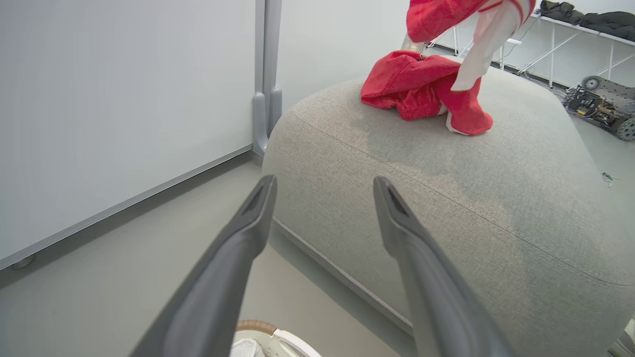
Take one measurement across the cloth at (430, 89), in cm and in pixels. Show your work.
Physical span ≈ 16.9 cm
Endpoints: (369, 75), (477, 101)
Span in pixels = √((477 - 369)² + (101 - 75)²) = 111 px
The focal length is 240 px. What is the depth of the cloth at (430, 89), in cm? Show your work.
Depth = focal length × physical span / span in pixels = 240 × 16.9 / 111 = 36.5 cm
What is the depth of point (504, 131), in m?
0.399
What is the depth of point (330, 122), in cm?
38.5
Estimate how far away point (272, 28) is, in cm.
60.8
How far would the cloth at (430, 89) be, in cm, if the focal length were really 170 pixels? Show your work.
Depth = focal length × physical span / span in pixels = 170 × 16.9 / 111 = 25.9 cm
